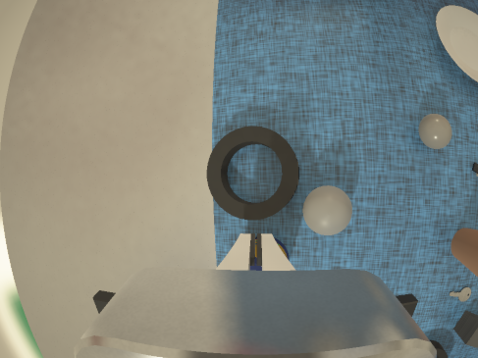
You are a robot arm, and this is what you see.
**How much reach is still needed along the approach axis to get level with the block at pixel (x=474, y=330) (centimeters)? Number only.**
2.7

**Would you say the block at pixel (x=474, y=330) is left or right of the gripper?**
right

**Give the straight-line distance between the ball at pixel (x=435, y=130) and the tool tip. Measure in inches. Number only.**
9.4

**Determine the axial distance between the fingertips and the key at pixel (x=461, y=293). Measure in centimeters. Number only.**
7.7

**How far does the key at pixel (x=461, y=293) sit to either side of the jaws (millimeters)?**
right: 306

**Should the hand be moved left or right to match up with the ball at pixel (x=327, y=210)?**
right

